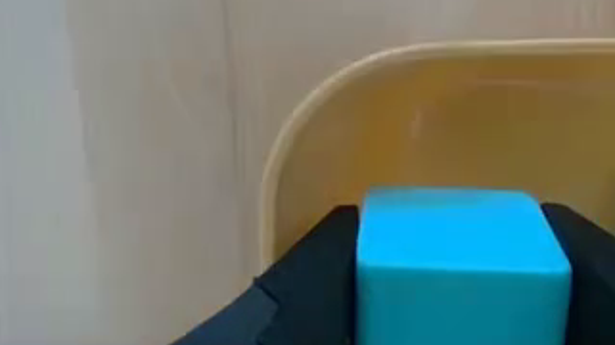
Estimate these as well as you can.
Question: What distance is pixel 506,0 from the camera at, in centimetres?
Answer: 13.5

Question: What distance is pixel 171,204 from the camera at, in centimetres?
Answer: 17.8

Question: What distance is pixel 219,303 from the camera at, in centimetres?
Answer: 18.2

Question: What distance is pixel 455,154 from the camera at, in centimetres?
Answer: 14.4

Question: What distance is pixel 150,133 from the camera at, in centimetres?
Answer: 17.5

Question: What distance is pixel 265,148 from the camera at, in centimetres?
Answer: 16.4

